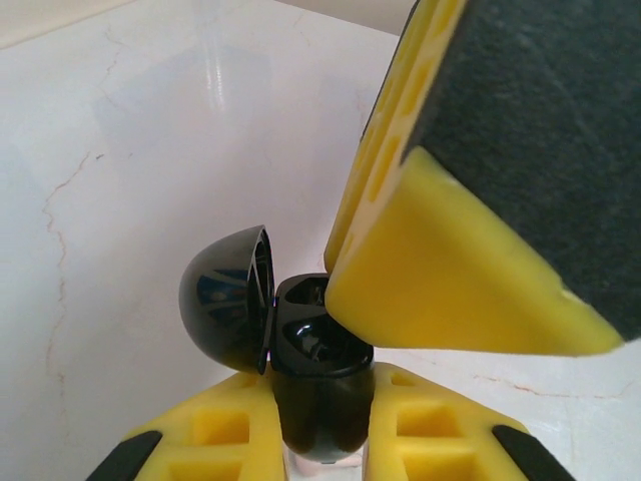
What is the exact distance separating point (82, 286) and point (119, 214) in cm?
6.3

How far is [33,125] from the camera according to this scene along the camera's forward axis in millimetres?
349

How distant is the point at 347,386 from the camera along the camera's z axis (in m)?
0.070

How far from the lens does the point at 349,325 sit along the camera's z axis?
7.0 cm

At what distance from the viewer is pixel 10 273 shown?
0.249 metres

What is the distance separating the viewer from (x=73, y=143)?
337 millimetres

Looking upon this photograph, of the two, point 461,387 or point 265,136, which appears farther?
point 265,136

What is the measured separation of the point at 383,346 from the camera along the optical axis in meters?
0.069

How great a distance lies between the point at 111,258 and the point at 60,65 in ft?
0.955

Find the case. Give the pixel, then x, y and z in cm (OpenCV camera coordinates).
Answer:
(321, 406), at (0.0, 3.0, 7.0)

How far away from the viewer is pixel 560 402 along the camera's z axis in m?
0.225

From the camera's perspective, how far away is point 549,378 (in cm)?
23.4

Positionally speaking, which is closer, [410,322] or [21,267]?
[410,322]

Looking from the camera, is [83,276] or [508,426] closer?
[508,426]

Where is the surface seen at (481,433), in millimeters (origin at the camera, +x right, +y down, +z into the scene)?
(25, 30, 61)

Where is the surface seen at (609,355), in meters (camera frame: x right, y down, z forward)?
(0.183, 0.073, 0.247)

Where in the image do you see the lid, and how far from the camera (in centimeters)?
(225, 301), 7.4 centimeters

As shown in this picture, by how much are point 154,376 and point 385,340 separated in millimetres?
188

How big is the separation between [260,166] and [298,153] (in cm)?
3.9
